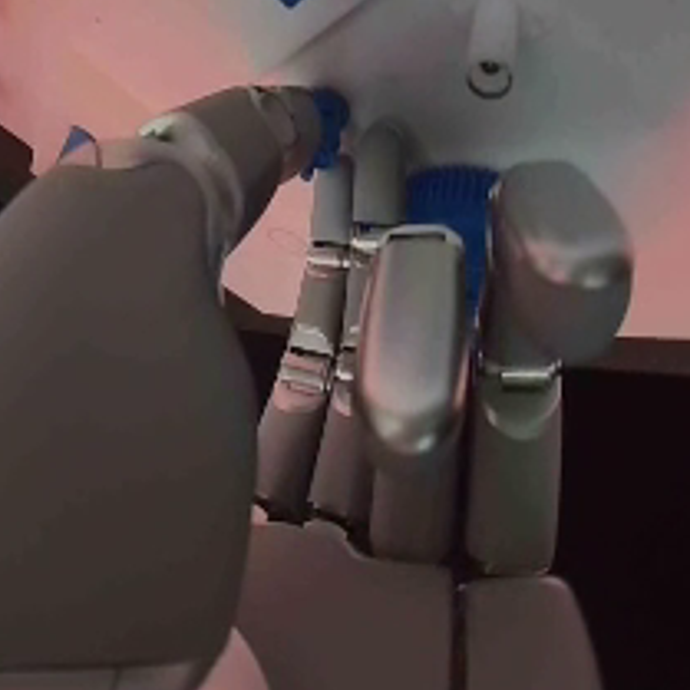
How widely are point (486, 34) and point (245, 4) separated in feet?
0.18

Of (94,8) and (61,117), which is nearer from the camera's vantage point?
(94,8)

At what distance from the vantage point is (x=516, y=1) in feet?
0.26

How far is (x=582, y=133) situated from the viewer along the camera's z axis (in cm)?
10.6

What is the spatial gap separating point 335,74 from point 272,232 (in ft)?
0.38

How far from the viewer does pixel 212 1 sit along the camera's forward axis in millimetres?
94

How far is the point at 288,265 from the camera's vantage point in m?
0.26

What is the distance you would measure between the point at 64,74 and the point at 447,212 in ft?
0.51

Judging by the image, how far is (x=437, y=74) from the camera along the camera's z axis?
106 mm

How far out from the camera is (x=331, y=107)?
119 millimetres

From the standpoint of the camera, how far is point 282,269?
0.27 meters

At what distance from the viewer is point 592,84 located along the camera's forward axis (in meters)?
0.09

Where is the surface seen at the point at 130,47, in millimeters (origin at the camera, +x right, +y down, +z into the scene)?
(-68, -79, 122)

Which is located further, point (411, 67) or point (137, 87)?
point (137, 87)

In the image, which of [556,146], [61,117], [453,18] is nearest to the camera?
[453,18]

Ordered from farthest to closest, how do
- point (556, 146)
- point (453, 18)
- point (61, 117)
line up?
point (61, 117) > point (556, 146) > point (453, 18)

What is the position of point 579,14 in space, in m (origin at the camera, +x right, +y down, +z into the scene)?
(0.051, -0.050, 0.077)

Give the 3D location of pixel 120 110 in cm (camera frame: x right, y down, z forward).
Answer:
(-8.9, -7.6, 15.4)

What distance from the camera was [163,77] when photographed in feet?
0.44

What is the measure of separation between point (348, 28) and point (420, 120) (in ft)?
0.11

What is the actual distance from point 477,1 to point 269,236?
16.5cm

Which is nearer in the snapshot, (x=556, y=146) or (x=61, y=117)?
(x=556, y=146)

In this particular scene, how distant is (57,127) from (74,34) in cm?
7.3
